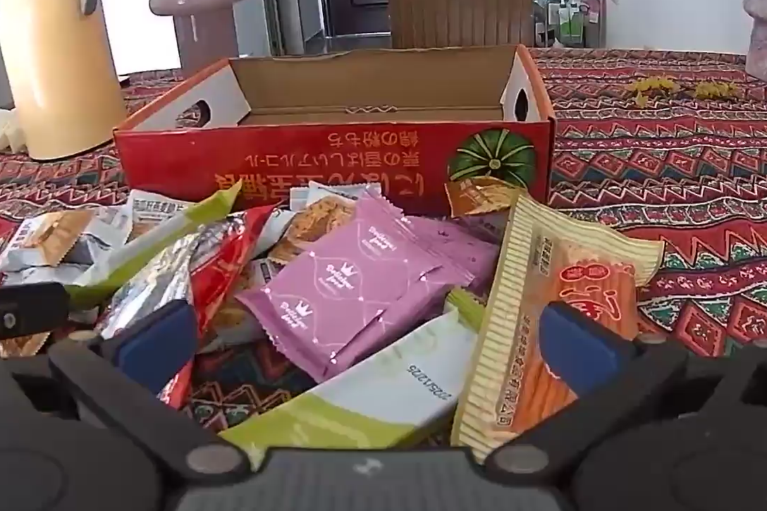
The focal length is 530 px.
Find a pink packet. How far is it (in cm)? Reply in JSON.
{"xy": [348, 287], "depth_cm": 24.3}
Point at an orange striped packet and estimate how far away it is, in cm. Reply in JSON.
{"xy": [498, 342], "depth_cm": 20.1}
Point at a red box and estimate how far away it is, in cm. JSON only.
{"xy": [341, 160], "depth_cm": 34.9}
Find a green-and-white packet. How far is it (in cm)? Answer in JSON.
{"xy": [376, 399], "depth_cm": 19.4}
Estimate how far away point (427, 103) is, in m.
0.551
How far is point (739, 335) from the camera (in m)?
0.216
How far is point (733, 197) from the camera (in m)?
0.330
